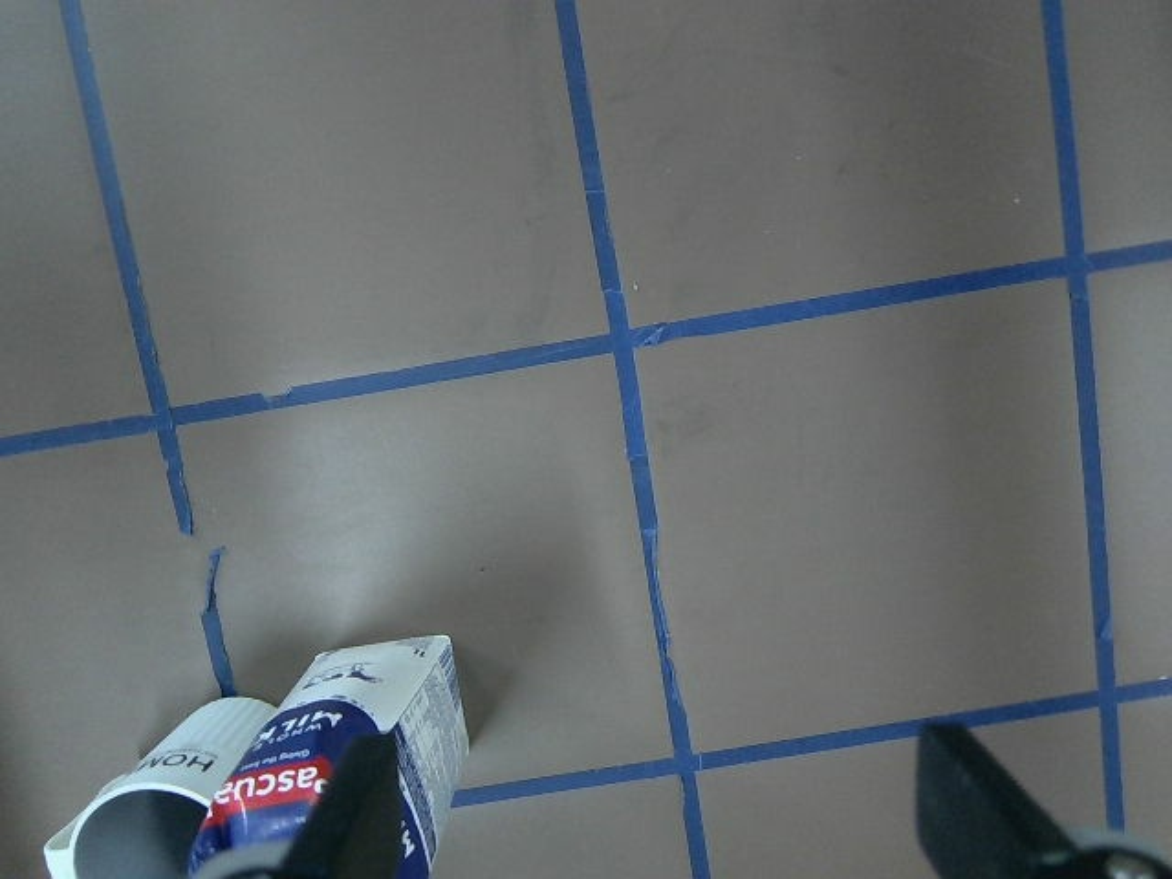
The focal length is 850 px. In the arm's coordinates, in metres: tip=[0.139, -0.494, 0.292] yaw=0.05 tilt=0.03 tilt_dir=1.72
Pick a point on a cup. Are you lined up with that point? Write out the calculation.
Cup: pixel (136, 832)
Going straight down, the gripper lands at: (615, 501)
Error right in the image ≈ -0.245 m
Error up in the image ≈ -0.154 m
Image right, in the arm's axes = (cos(yaw), sin(yaw)) = (cos(0.05), sin(0.05)) = (0.999, 0.050)
Image up, in the arm's axes = (-sin(yaw), cos(yaw)) = (-0.050, 0.999)
Move = error right × image right + error up × image up = -0.245 × (0.999, 0.050) + (-0.154) × (-0.050, 0.999) = (-0.237, -0.166) m
Goal = tip + move = (0.139, -0.494) + (-0.237, -0.166) = (-0.098, -0.660) m
Length of the move = √((-0.237)² + (-0.166)²) = 0.289 m
Lined up (within 0.02 m)? 0.289 ≥ 0.02, so no
